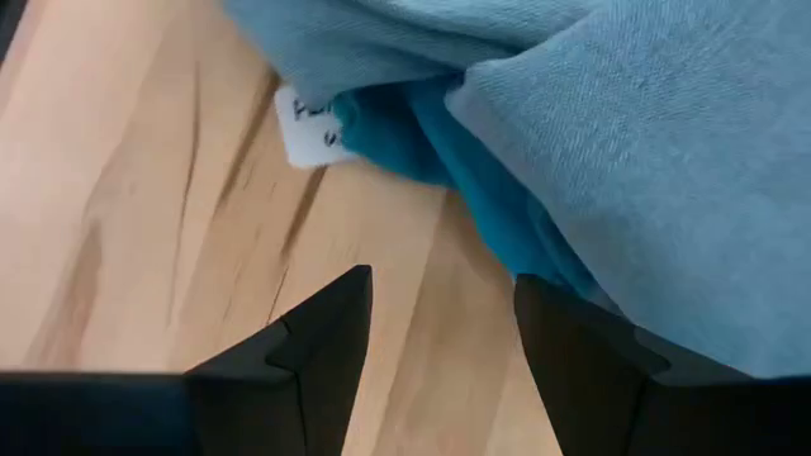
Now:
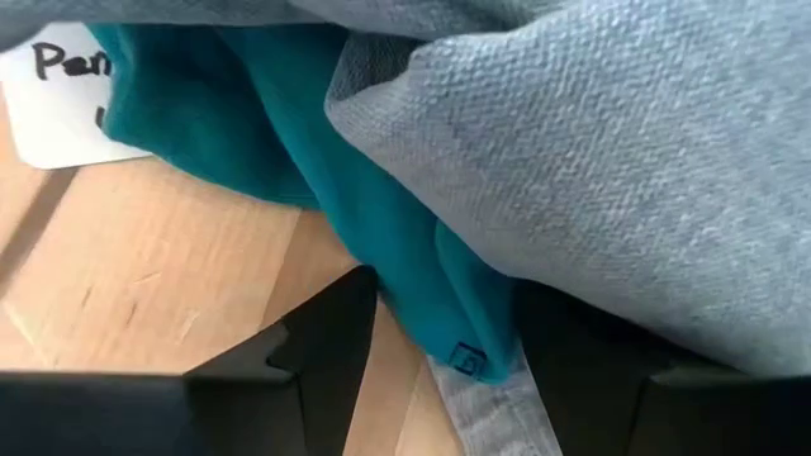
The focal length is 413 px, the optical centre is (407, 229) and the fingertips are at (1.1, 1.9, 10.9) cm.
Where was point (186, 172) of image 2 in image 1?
[379, 166]
